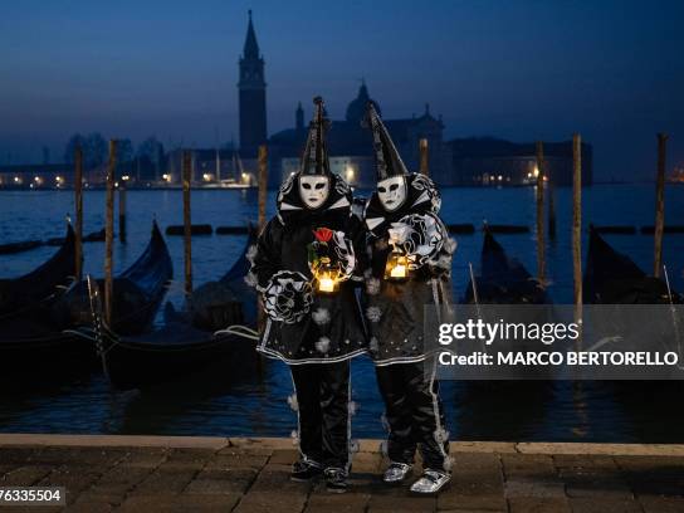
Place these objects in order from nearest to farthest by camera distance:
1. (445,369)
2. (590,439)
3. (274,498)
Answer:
(274,498) < (590,439) < (445,369)

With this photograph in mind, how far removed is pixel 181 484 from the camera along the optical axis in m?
3.66

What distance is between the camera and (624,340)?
8.88 metres

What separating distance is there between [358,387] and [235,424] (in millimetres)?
1793

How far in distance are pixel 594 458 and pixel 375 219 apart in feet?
4.19

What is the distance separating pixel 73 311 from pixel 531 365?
4.42 m

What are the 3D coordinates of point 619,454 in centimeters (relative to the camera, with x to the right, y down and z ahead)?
(109, 78, 396)

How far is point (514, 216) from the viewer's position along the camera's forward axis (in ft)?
194

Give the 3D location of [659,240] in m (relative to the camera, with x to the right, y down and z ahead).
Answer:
(3.37, -0.17, 10.66)

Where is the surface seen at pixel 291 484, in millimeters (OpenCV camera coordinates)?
(-186, 833, 3680)

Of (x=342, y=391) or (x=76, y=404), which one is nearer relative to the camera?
(x=342, y=391)

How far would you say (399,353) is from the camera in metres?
3.63

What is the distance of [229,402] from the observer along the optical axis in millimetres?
8622

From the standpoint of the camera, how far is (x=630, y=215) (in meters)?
62.4

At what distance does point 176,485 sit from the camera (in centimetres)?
364

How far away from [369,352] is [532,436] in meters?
4.02

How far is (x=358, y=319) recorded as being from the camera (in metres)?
3.73

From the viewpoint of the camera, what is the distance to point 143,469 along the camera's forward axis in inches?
151

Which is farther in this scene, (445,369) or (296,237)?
(445,369)

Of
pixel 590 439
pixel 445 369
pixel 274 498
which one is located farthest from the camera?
pixel 445 369

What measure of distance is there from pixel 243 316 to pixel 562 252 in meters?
24.3

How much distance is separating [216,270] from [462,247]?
11340 mm

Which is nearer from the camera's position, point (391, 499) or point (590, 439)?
point (391, 499)
